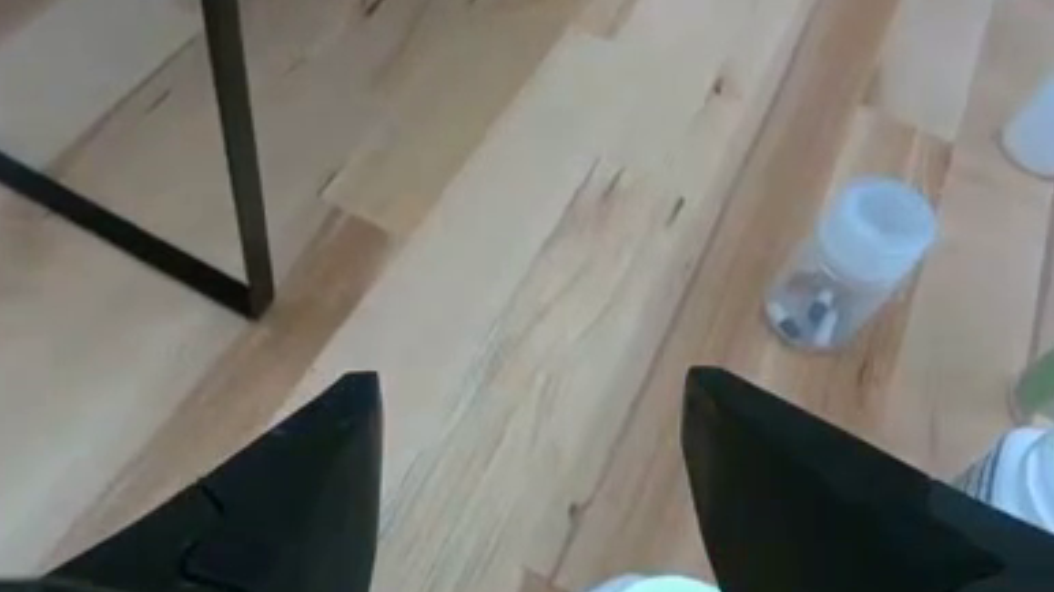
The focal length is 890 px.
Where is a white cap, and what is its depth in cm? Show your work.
Pixel: (875, 222)
Endpoints: (842, 277), (907, 186)
Size in the image = √((907 - 842)² + (277 - 186)²) = 112 px
Real size ≈ 3.6 cm
Distance from the camera = focal length × real size / size in the image = 890 × 3.6 / 112 = 28.6 cm
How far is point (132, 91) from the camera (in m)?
0.361
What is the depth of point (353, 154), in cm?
35.3
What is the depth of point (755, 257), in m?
0.342
